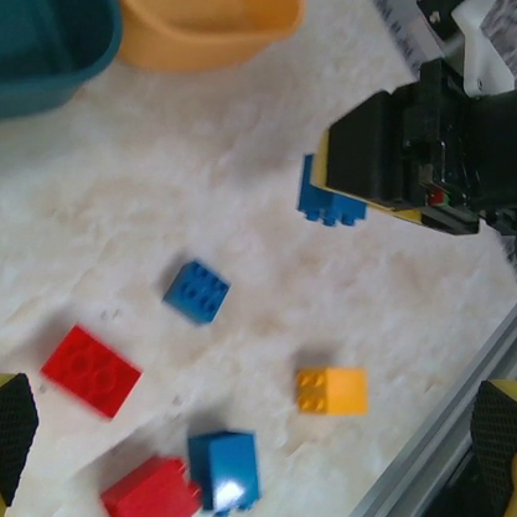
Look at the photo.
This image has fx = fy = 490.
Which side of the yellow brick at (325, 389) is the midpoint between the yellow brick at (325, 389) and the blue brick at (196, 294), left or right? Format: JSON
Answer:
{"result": "left"}
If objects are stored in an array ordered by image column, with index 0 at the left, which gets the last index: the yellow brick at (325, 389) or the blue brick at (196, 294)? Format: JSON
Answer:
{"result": "the yellow brick"}
